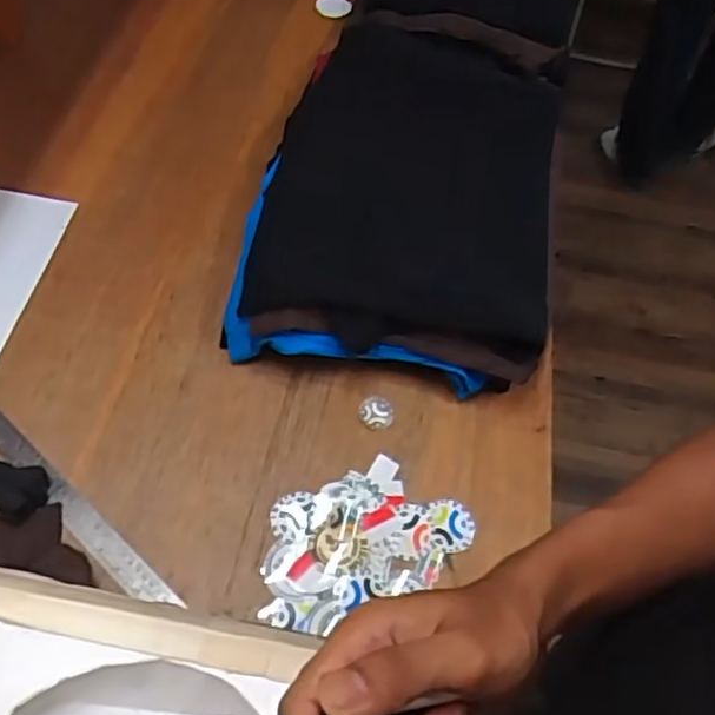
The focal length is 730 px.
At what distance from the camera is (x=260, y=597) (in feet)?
2.346

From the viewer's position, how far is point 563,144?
209.5 centimetres

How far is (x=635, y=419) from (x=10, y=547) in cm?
143.1

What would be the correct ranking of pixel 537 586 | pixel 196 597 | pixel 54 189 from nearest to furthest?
pixel 537 586 < pixel 196 597 < pixel 54 189

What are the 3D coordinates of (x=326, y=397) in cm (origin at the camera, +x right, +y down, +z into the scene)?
(-3.3, 4.3, 82.3)

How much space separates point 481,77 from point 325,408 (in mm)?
606

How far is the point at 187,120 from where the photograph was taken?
0.990 metres

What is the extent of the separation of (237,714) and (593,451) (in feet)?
4.360

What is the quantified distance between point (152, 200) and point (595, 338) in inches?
49.22

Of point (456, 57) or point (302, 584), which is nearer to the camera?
point (302, 584)

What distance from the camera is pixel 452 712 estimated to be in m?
0.311

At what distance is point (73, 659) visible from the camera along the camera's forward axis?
517mm

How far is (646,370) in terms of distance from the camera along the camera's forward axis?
1.817 m

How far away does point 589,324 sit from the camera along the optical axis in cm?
185.8

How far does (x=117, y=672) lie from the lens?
1.589ft

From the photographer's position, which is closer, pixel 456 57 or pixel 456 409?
pixel 456 409

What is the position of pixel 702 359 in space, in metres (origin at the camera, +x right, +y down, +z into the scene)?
(0.884, 0.005, 1.856)

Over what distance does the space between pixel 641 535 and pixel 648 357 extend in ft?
5.109

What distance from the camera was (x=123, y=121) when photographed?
96.8cm

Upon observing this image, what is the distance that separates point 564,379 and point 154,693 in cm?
141.5

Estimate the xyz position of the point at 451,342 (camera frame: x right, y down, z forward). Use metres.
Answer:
(0.101, -0.017, 0.782)

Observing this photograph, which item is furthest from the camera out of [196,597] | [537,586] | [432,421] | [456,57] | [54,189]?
[456,57]

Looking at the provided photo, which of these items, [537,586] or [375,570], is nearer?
[537,586]
